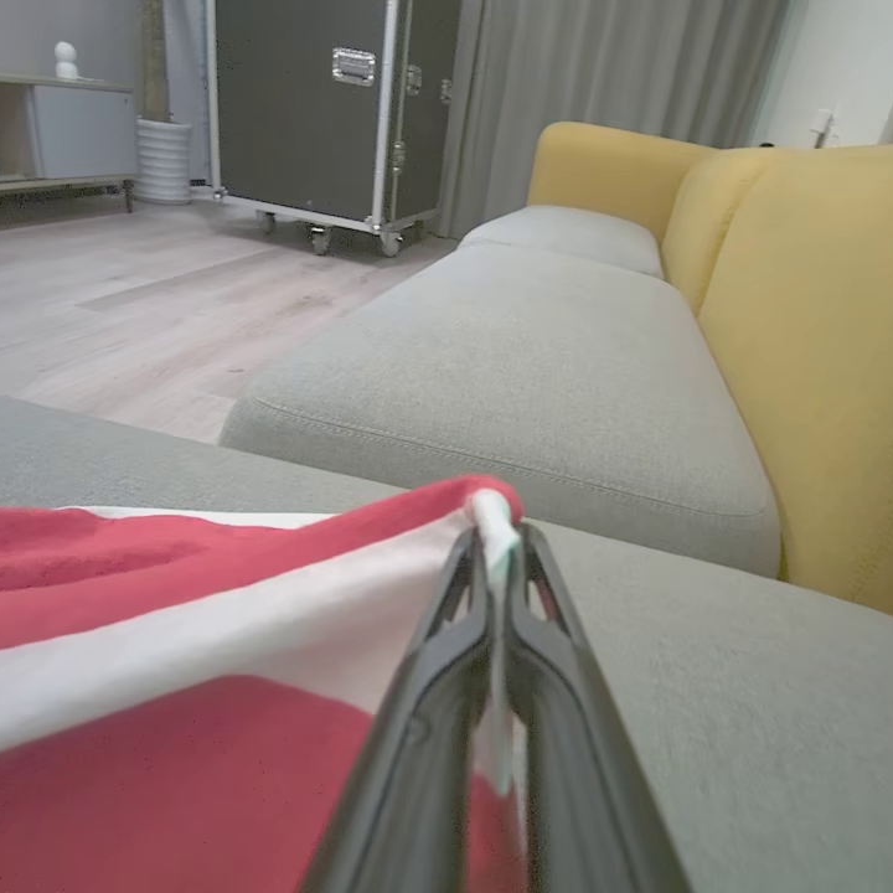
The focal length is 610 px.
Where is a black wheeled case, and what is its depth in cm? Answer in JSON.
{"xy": [334, 66], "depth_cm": 221.6}
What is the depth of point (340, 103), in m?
2.275
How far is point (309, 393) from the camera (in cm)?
59.6
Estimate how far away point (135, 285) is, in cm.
185.2
